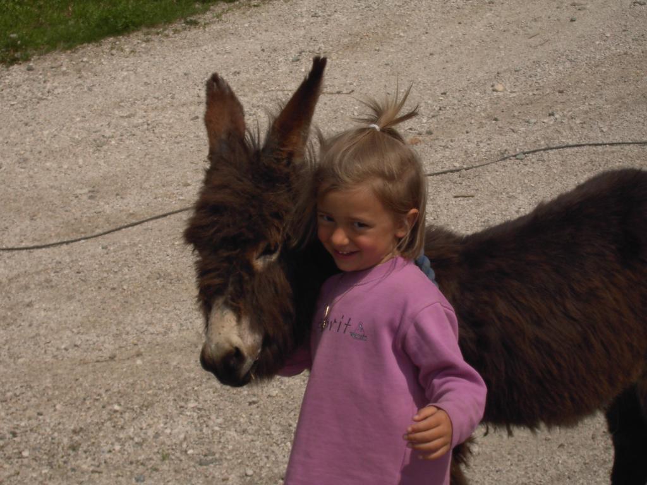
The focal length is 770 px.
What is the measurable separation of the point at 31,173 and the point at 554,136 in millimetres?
5084

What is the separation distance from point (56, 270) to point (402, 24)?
18.7 ft

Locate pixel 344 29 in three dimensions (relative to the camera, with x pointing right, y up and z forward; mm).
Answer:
(267, 2683, 9703)

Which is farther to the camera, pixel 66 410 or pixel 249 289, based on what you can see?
pixel 66 410

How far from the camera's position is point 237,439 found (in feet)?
15.0

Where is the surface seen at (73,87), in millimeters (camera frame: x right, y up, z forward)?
(-2851, 1770, 8773)

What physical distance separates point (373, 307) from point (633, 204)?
1558mm

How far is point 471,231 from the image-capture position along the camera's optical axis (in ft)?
20.4

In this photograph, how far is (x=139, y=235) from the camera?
21.4ft

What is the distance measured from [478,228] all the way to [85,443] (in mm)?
3424

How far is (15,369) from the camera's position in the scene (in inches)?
203

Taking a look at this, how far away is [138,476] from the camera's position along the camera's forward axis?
4.35 meters

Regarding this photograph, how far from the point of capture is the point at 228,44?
948cm

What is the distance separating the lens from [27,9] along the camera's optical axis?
9953 millimetres

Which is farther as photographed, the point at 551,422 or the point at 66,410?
the point at 66,410

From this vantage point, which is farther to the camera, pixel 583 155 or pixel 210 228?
pixel 583 155

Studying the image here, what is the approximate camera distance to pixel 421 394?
2.51m

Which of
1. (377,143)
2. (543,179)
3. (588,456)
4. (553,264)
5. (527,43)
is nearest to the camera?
(377,143)

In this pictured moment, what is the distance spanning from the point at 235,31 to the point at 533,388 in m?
7.57

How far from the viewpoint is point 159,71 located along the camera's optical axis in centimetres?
901

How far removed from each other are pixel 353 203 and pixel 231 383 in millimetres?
807

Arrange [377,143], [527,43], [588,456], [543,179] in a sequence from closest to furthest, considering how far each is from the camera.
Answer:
[377,143] → [588,456] → [543,179] → [527,43]

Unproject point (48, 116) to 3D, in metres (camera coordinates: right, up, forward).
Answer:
(-2.96, 1.36, 8.30)
